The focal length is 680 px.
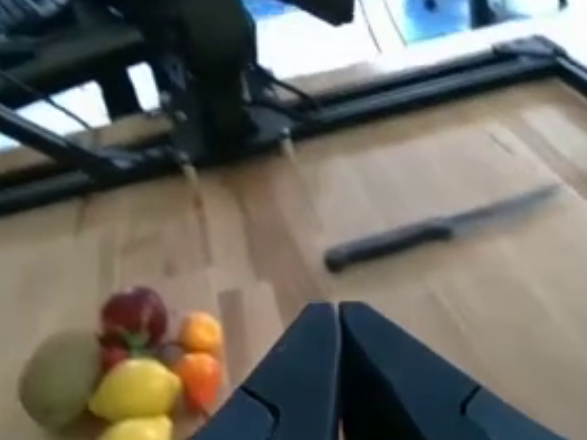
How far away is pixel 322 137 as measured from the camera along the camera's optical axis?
73.1cm

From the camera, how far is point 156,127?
0.808 meters

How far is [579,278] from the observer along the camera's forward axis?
48.6 centimetres

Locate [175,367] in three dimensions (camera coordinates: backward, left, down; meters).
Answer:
(-0.449, 0.078, 0.097)

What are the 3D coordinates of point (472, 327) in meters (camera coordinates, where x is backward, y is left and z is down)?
(-0.466, -0.121, 0.072)

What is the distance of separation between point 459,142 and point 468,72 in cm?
14.1

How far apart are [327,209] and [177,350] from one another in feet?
0.643

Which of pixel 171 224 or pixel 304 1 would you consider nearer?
pixel 304 1

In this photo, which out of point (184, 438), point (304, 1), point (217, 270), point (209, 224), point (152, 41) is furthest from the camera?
point (152, 41)

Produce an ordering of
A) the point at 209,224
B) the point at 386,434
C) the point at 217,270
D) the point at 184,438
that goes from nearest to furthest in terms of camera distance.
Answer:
the point at 386,434
the point at 184,438
the point at 217,270
the point at 209,224

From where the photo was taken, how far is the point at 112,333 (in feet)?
1.565

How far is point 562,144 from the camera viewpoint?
63.4cm

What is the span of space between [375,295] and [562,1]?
3.145m

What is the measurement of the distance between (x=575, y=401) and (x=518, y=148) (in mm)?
301

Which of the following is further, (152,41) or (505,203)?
(152,41)

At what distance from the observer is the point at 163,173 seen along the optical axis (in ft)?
2.369

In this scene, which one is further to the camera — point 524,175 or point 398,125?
point 398,125

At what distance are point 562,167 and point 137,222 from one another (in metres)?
0.394

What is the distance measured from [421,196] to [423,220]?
46 mm

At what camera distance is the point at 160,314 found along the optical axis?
0.492 m

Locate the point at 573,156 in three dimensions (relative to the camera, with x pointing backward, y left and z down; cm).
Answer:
(-61.4, -25.0, -5.7)

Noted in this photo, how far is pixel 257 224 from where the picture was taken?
0.615m

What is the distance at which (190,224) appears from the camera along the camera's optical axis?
0.634 meters
